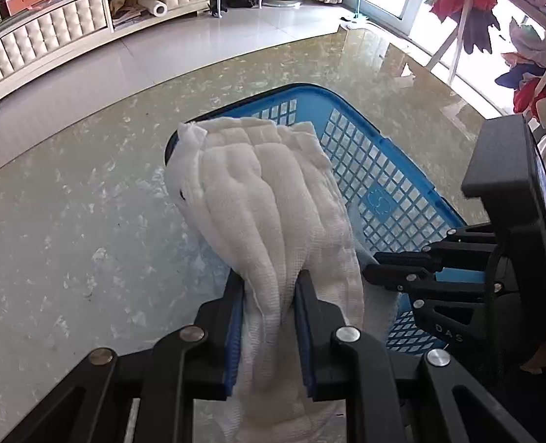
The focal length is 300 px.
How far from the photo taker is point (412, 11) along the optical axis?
1.35 meters

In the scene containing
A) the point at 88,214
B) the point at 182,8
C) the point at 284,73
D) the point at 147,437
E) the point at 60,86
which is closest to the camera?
the point at 147,437

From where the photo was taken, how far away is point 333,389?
0.228 feet

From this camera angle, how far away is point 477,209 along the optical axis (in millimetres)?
383

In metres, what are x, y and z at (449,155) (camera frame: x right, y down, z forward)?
(0.297, -0.105, 0.431)

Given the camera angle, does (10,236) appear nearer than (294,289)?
No

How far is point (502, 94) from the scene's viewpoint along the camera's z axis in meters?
1.29

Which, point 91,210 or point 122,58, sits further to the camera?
point 122,58

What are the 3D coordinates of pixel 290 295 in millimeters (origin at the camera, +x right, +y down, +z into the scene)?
(7, 29, 116)

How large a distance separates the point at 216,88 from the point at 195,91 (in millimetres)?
35

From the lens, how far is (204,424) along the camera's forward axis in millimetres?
228

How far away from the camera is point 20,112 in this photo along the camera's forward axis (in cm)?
90.5

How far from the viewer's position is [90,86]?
101.6 cm

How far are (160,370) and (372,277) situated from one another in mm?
203

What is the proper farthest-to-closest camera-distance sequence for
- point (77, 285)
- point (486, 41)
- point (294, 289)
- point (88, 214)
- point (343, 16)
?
point (343, 16) → point (486, 41) → point (88, 214) → point (77, 285) → point (294, 289)

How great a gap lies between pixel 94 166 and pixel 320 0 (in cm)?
193.0

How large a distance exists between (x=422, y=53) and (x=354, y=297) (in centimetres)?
190.4

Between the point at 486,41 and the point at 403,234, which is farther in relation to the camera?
the point at 486,41

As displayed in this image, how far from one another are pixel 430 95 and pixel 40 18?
4.890 ft

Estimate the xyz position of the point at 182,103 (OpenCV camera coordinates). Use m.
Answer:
(-0.137, -0.177, 0.415)

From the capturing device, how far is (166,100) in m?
0.41

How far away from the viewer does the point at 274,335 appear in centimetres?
11.1

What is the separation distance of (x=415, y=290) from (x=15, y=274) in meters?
0.42
